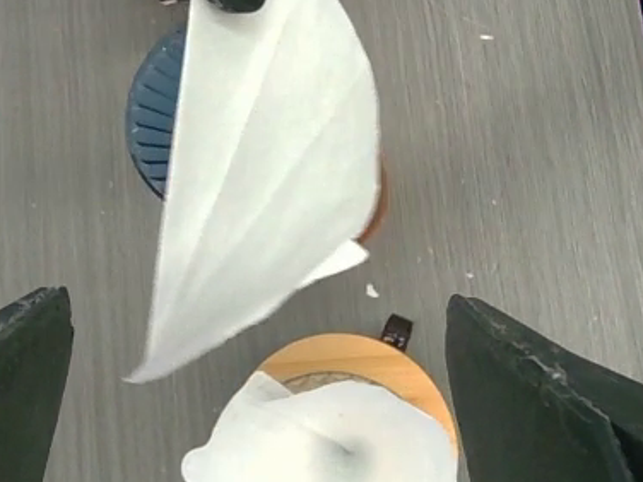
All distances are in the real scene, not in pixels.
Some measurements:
Could you work out the distance between the point at 312,122 and the point at 392,192?

307 millimeters.

Could you work out the distance between the point at 329,238 and the point at 188,226?

60 millimeters.

Could you work out the distance between the point at 151,158 and the point at 332,185?

138 millimeters.

Is it the point at 312,122 or the point at 392,192 that's closer to the camera?

The point at 312,122.

Is it more than 200 millimeters from the camera to the point at 267,433?

Yes.

i need the depth for the point at 329,238

220 millimeters.

From the camera's point of view, is the point at 332,185 more than 90 millimeters away?

Yes.

Tell me how far into the scene the point at 151,158 sits, measured from the camera.

323 millimeters.

